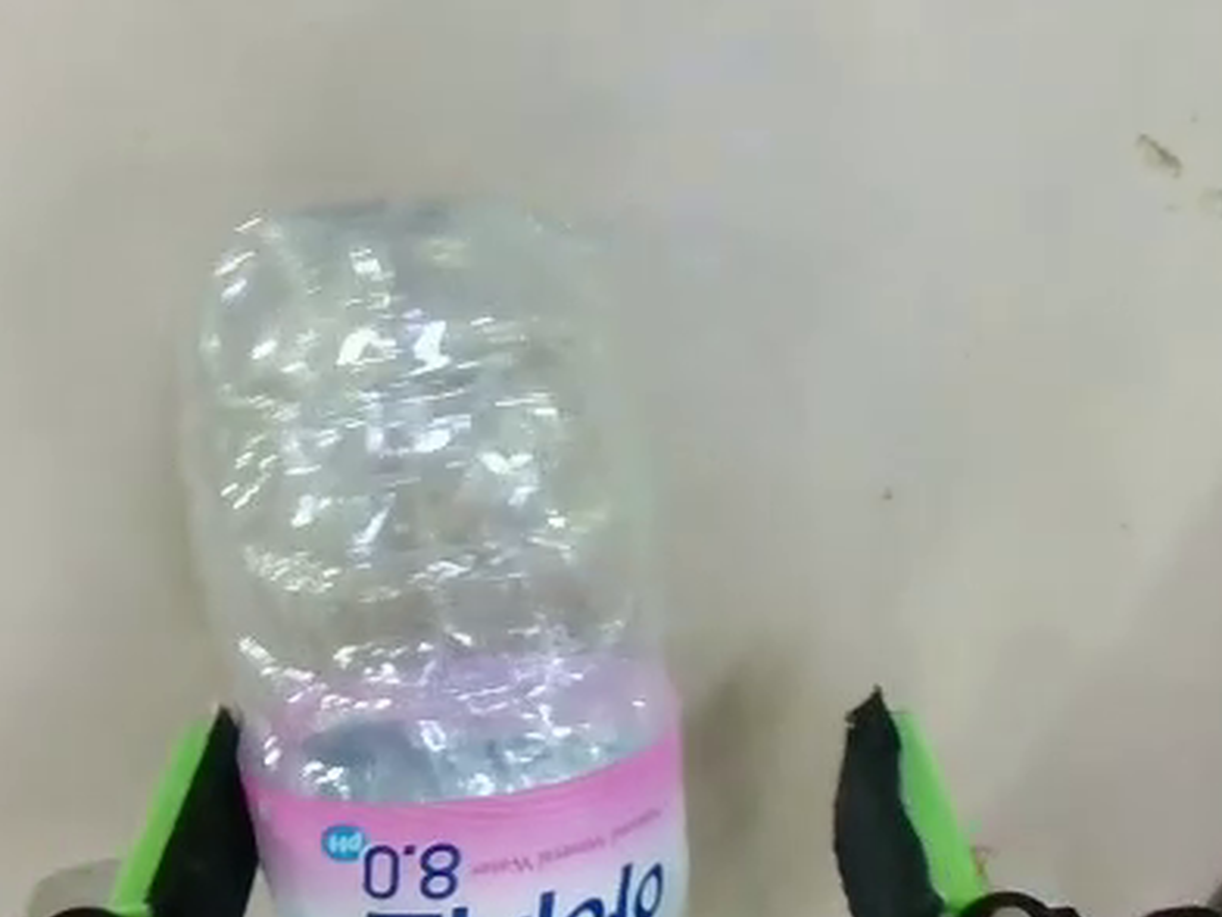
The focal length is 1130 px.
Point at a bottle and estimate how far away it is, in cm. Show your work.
Position in the image: (413, 481)
Edges: (239, 704), (651, 634)
Size in pixels = sqrt((651 - 239)**2 + (704 - 634)**2) = 418 px
Actual size ~ 4.9 cm
Depth = focal length * actual size / size in pixels = 1130 * 4.9 / 418 = 13.2 cm
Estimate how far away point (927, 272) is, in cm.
15.8
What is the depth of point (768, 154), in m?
0.15
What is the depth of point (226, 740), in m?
0.13
